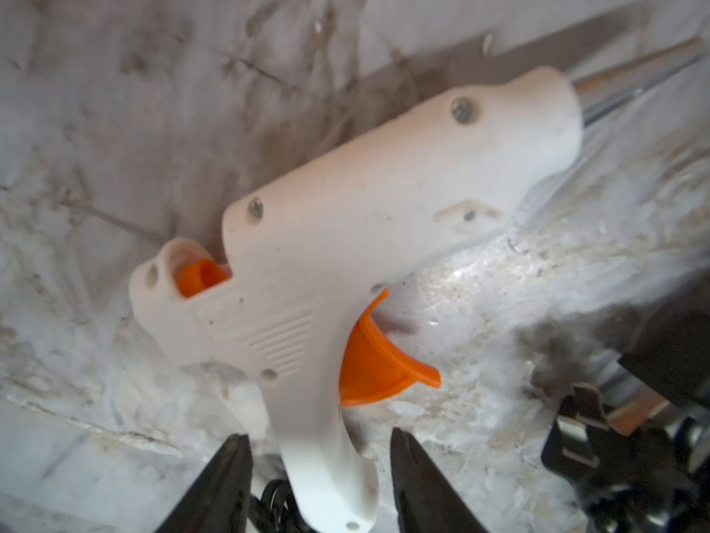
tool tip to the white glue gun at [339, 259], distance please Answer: That's about 6.3 centimetres.
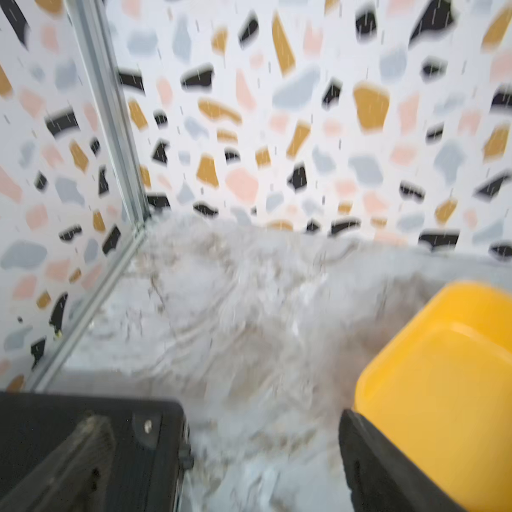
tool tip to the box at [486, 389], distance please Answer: That's about 35.8 centimetres.
